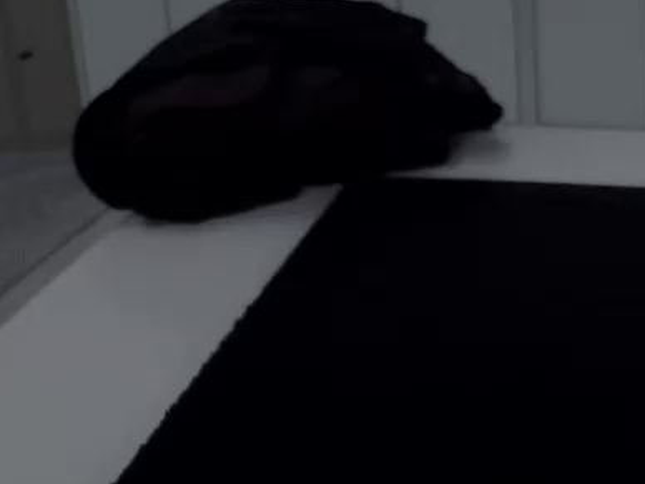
Does the spot at (20, 411) fall at a range of less than 0.4 meters from the camera? Reply YES or NO. -> NO
Does the spot at (62, 459) fall at a range of less than 0.25 meters from the camera? Reply YES or NO. -> NO
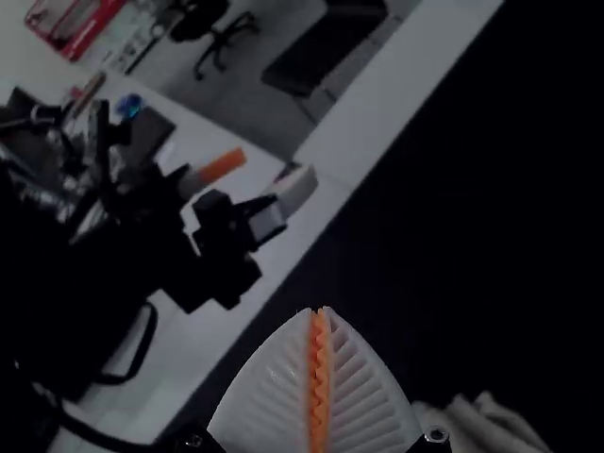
Does the spot at (203, 44) fall at a range of less than 7.2 meters from the camera? Reply YES or NO. -> YES
Does the towel near (478, 427) fall at a range of less than 0.2 meters from the camera? Reply YES or NO. -> NO
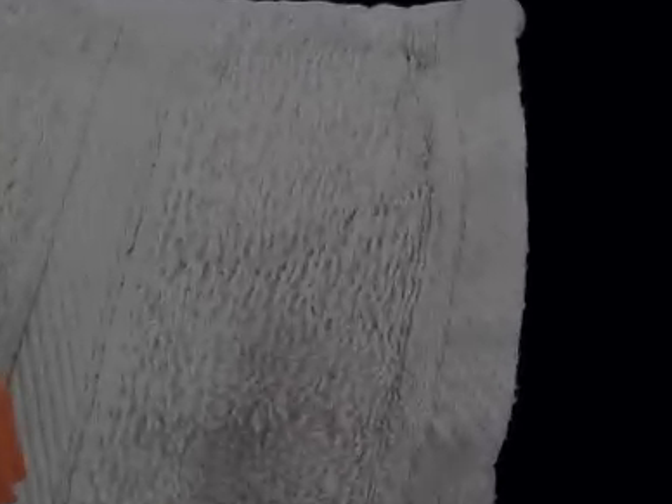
Does the towel near (252, 264) fall at a range of less than 0.08 meters from the camera? Reply YES or NO. -> NO
Does the spot at (414, 333) fall at a range of less than 0.11 meters from the camera? Reply YES or NO. -> NO
